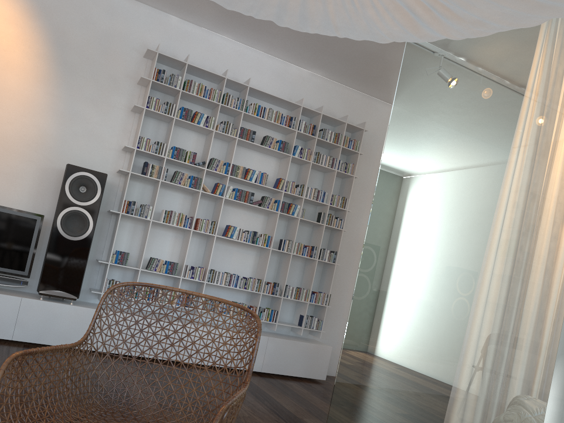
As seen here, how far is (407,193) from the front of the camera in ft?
7.75

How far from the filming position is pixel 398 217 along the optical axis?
2.37 meters

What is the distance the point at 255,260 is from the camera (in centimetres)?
471

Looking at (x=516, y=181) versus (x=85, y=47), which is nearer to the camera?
(x=516, y=181)

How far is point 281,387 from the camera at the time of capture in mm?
3981

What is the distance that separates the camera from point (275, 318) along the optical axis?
4.54 meters

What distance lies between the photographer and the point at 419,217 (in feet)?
7.34

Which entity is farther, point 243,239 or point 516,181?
point 243,239

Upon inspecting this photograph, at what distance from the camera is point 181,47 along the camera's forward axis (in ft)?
14.7

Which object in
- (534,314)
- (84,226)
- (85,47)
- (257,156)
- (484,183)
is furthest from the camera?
(257,156)

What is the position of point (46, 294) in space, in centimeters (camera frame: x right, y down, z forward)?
(-170, 60, 372)

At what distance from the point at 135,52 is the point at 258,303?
2.31 meters

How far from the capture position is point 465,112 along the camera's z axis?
2.15m

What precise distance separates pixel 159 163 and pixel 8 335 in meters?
1.75

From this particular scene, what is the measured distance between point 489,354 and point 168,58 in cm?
346

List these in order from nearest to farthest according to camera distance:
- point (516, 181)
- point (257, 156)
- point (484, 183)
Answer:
point (516, 181), point (484, 183), point (257, 156)

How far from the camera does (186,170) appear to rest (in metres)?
4.48

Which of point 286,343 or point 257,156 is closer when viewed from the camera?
point 286,343

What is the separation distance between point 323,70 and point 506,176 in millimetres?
3274

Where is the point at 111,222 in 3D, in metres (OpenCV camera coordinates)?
(-1.38, 0.09, 4.20)

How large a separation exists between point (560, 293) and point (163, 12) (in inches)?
154

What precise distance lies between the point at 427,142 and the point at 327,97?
2841 mm

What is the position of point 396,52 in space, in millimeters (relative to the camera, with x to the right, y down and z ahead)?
(907, -1259, 4232)
